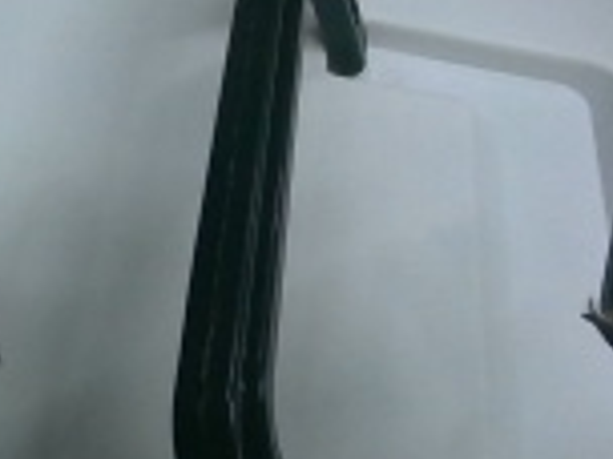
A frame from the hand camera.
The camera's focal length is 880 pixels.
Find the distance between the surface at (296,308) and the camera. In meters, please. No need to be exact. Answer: approximately 0.14 m
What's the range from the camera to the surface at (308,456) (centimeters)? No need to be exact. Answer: approximately 13 cm
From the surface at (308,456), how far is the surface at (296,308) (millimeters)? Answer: approximately 23 mm
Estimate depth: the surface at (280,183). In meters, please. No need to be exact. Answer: approximately 0.10 m
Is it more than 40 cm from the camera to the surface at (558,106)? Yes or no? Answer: no
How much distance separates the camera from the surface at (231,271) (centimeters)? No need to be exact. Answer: approximately 9 cm
